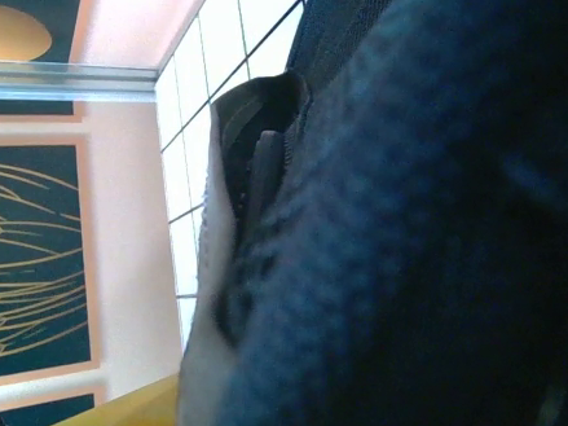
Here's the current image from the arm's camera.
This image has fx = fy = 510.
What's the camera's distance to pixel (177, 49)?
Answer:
about 60.8 centimeters
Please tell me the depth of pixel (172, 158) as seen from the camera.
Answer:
about 65.4 centimeters
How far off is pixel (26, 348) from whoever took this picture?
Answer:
about 65.5 centimeters
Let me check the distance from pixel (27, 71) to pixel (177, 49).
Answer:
about 23.6 centimeters
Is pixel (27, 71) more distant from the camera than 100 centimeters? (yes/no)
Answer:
no
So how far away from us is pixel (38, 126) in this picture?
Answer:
about 69.9 centimeters
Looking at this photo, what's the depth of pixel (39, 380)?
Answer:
about 65.6 centimeters
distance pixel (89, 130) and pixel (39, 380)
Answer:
about 35.1 centimeters
